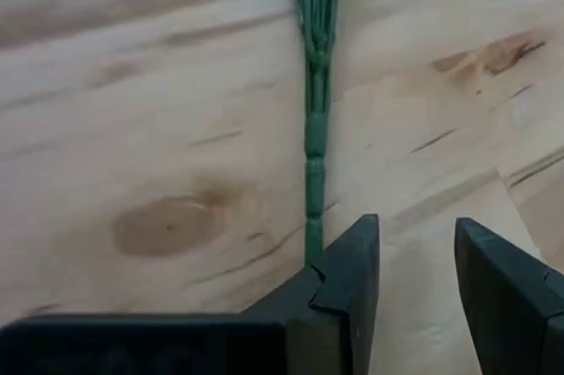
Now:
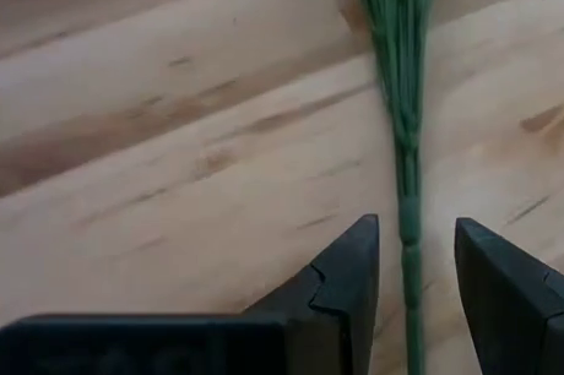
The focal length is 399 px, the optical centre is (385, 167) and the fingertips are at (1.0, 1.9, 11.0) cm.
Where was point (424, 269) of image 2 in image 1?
[329, 186]
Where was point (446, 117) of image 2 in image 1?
[359, 50]
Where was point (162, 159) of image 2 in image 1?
[59, 63]
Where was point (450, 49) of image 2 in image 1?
out of view
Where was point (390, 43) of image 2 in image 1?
out of view
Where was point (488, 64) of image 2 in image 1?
[403, 7]
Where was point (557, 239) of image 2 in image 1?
[457, 169]
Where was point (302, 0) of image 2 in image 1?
out of view
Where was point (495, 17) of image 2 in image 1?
out of view
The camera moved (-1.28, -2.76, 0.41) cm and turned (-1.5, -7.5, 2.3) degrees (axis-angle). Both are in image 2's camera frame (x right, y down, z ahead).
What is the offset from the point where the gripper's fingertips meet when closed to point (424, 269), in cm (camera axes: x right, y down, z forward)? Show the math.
Same point in image 1: (329, 186)
Lens distortion: small
Without the rotation = (329, 186) rotated by (1.5, 7.5, -2.3) degrees = (382, 177)
Shift in y = 177 − 269 = -92 px
Pixels from centre = 177 − 167 = 10 px
Depth = (focal length × move down − pixels from centre × move ahead) / shift = (399 × (-2.76) − 10 × 0.41) / (-92) = (-1101.24 − 4.1) / (-92) = -1105.34 / (-92) = 12.0 cm
Right of the camera = (x − centre x) × depth / focal length = (424 − 385) × 12.0 / 399 = 1.2 cm
Down from the camera = (y − centre y) × depth / focal length = (269 − 167) × 12.0 / 399 = 3.1 cm
Offset = (right, down, depth) − fingertips = (1.2, 3.1, 12.0) − (1.0, 1.9, 11.0) = (0.2, 1.2, 1.0) cm
Between the fingers? maybe
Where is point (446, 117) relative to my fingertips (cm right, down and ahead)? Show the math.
Same point in image 1: (359, 50)
Lens distortion: small
Without the rotation = (359, 50) rotated by (1.5, 7.5, -2.3) degrees = (406, 39)
Shift in y = 39 − 117 = -78 px
Pixels from centre = 39 − 167 = -128 px
Depth = (focal length × move down − pixels from centre × move ahead) / shift = (399 × (-2.76) − (-128) × 0.41) / (-78) = (-1101.24 − (-52.48)) / (-78) = -1048.76 / (-78) = 13.4 cm
Right of the camera = (x − centre x) × depth / focal length = (446 − 385) × 13.4 / 399 = 2.0 cm
Down from the camera = (y − centre y) × depth / focal length = (117 − 167) × 13.4 / 399 = -1.7 cm
Offset = (right, down, depth) − fingertips = (2.0, -1.7, 13.4) − (1.0, 1.9, 11.0) = (1.0, -3.6, 2.4) cm
Between the fingers? no
